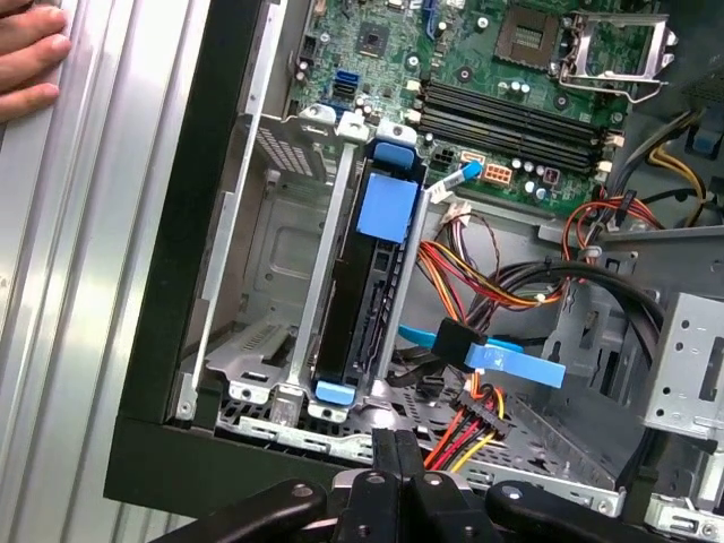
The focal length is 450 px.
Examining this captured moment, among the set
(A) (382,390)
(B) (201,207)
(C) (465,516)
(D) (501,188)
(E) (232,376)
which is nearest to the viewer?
(C) (465,516)

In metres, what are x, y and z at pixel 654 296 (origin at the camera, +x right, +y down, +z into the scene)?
(0.169, 0.011, 0.256)

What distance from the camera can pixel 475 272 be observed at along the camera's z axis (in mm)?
277

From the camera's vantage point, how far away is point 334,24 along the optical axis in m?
0.33

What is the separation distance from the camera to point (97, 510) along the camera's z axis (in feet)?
1.18

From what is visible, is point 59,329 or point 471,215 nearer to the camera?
point 471,215

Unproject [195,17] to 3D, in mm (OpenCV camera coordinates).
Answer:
(-130, -202, 345)

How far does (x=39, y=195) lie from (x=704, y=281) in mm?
447

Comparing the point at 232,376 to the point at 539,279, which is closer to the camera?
the point at 232,376

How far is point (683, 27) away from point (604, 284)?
192 millimetres

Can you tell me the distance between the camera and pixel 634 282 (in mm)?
280

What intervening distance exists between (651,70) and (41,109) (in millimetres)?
450

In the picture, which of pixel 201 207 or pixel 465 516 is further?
pixel 201 207

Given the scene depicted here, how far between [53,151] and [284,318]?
0.725ft

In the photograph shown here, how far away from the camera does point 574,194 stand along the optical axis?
337 mm

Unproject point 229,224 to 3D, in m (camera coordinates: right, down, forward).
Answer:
(-0.054, -0.021, 0.183)

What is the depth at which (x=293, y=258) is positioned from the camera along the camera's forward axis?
0.35 meters

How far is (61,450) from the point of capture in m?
0.36

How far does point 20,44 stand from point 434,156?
0.31m

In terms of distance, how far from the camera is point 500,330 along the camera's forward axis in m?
0.36

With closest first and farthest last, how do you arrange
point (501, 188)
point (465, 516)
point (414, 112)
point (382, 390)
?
point (465, 516), point (382, 390), point (414, 112), point (501, 188)

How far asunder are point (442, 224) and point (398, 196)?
154 mm

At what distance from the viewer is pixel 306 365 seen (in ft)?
0.67
